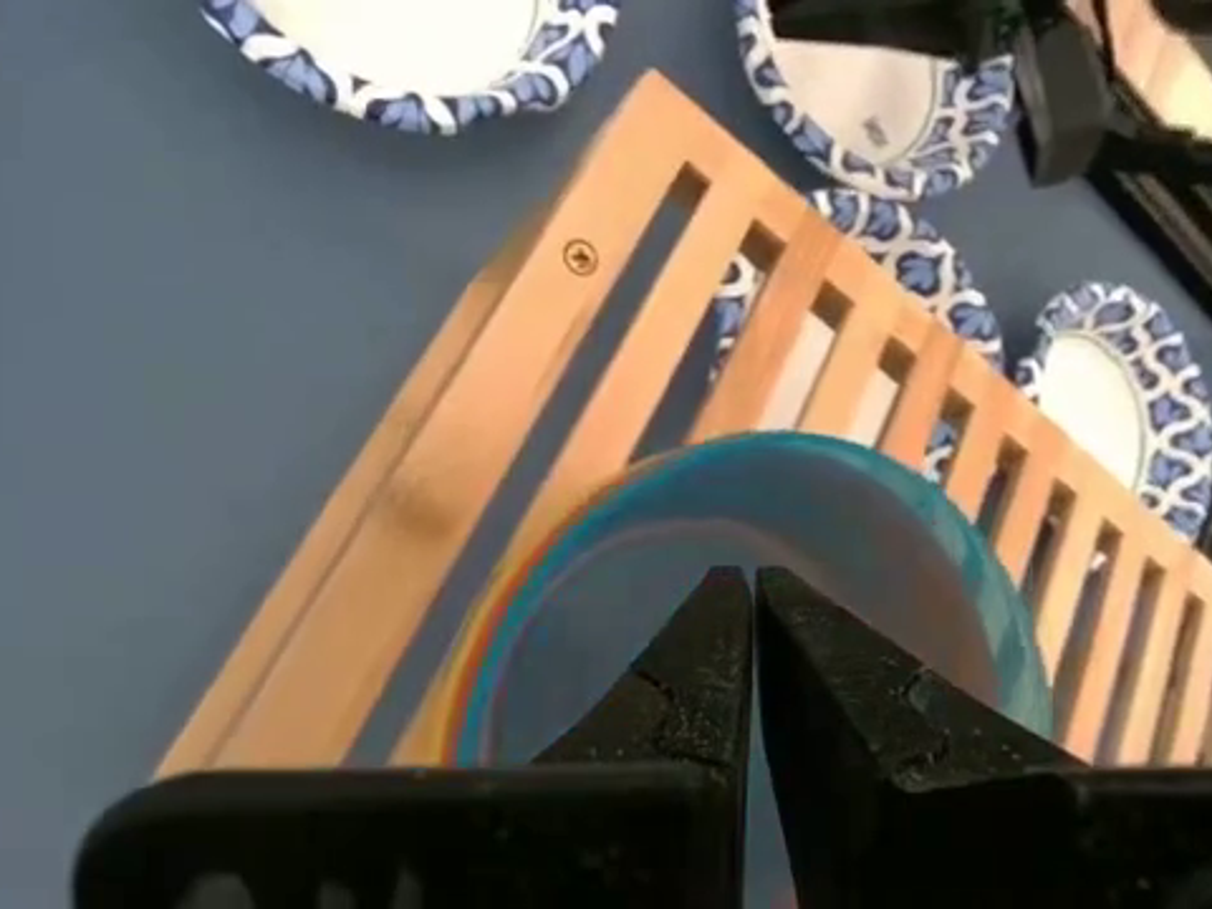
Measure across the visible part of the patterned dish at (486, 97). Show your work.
Real size ≈ 13.2 cm
Edges: (261, 68), (594, 68)
Size in pixels = 594 - 261 = 333 px
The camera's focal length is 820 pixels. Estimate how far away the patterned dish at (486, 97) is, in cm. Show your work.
Distance = focal length · real size / size in pixels = 820 · 13.2 / 333 = 32.5 cm
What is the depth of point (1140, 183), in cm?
59.4
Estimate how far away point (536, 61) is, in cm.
35.4
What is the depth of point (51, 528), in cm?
28.6
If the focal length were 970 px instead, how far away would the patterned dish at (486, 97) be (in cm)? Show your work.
Distance = focal length · real size / size in pixels = 970 · 13.2 / 333 = 38.5 cm
